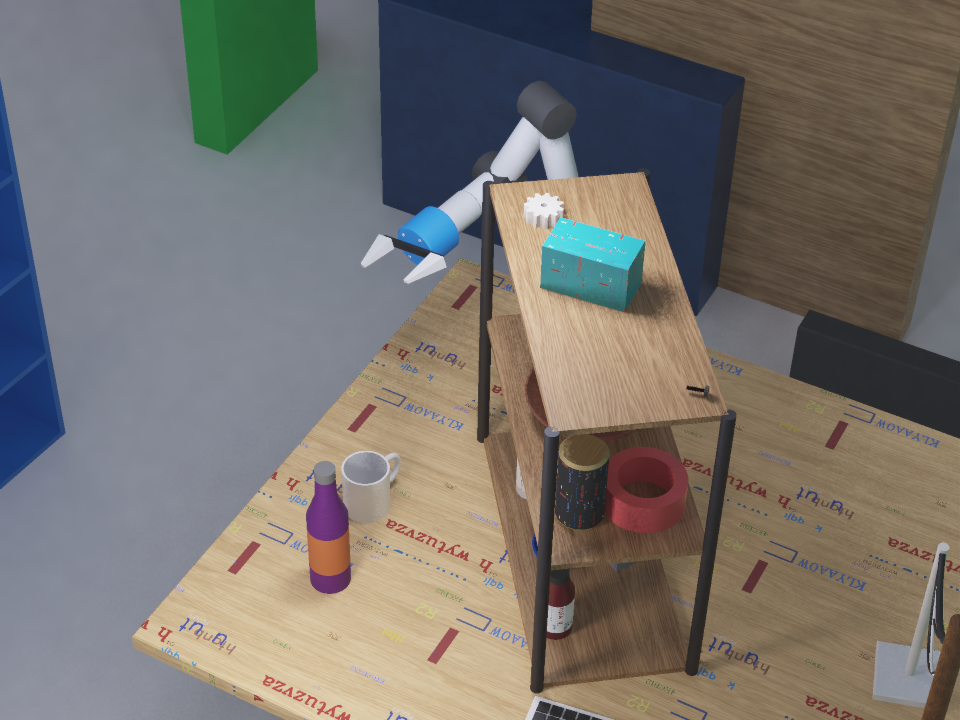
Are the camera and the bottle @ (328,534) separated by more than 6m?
Nope.
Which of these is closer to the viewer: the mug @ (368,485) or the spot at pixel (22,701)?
The mug @ (368,485).
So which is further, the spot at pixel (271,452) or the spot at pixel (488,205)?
The spot at pixel (271,452).
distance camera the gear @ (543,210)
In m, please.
2.61m.
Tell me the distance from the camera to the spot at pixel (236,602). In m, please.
2.77m.
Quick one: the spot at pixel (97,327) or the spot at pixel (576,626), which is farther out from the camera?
The spot at pixel (97,327).
